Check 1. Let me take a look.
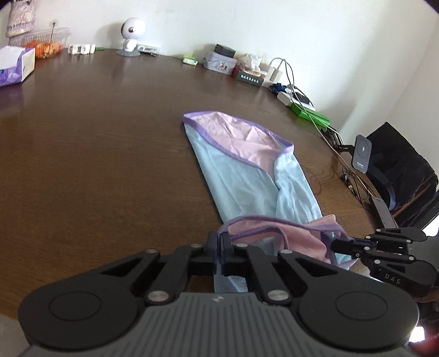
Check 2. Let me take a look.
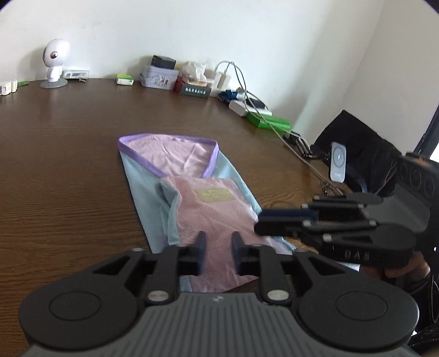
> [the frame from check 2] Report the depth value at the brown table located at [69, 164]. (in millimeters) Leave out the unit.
209
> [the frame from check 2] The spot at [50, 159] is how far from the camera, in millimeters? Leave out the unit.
201
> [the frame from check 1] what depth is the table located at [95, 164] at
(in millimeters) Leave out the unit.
203
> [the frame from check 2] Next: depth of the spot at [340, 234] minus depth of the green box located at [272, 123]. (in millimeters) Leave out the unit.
-444
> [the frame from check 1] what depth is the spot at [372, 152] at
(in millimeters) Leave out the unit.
795
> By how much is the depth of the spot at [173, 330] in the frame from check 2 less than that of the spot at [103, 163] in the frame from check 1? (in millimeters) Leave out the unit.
168
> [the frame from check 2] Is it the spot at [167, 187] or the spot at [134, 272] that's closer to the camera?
spot at [134, 272]
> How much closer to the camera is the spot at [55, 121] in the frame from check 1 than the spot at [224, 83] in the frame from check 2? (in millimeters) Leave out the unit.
446
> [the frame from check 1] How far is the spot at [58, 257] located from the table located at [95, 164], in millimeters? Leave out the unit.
115
